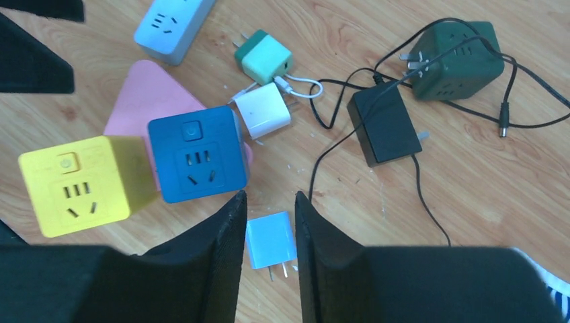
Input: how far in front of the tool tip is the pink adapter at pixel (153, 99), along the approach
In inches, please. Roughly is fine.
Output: 5 in
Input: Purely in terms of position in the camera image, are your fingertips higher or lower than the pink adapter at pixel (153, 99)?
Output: Lower
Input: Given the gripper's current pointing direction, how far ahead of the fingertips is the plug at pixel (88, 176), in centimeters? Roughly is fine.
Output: 3 cm
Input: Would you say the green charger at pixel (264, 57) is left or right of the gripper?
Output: Left
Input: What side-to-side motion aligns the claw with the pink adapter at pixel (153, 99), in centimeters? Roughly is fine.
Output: Left 11 cm
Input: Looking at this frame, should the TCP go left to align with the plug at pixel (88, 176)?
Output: Yes
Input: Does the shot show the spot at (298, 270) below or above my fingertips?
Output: Below
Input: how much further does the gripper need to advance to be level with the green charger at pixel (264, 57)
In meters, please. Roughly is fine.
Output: 0.17 m
